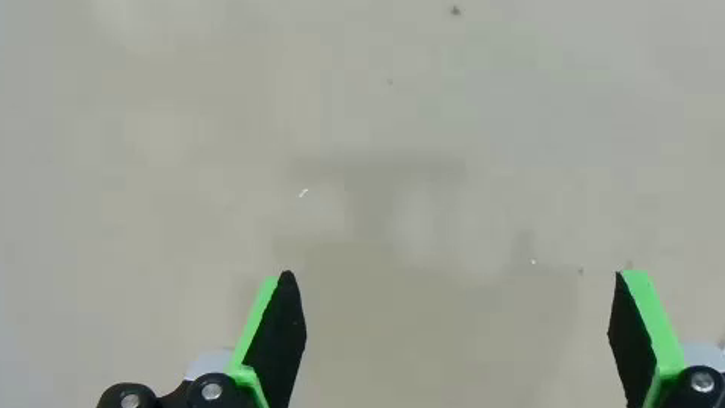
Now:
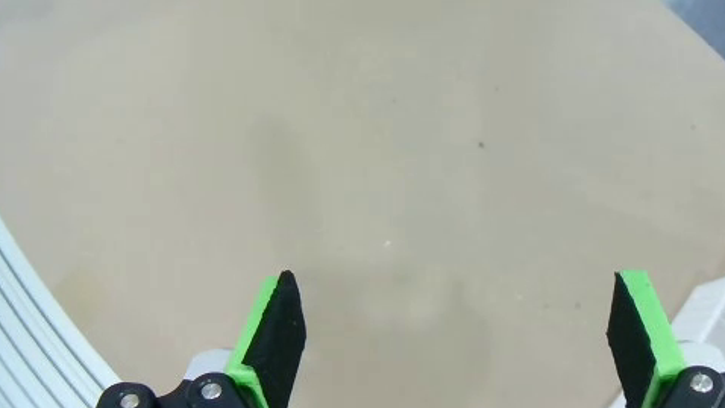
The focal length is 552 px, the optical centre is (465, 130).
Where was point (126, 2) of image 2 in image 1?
out of view
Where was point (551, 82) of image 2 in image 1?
out of view
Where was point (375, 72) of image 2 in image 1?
out of view
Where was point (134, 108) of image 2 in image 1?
out of view
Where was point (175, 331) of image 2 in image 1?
[27, 352]
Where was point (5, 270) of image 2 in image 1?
out of view
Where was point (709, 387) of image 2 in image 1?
on the gripper
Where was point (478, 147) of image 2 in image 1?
[451, 16]
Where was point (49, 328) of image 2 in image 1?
out of view
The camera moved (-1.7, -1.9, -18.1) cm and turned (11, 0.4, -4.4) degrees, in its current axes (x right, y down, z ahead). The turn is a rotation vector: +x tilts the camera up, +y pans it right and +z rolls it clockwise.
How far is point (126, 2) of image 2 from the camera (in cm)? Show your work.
Same point in image 1: out of view, so can't triangulate
Estimated depth ~ 42.5 cm
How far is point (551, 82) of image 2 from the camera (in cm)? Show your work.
Same point in image 1: out of view, so can't triangulate
Estimated depth ~ 48.3 cm
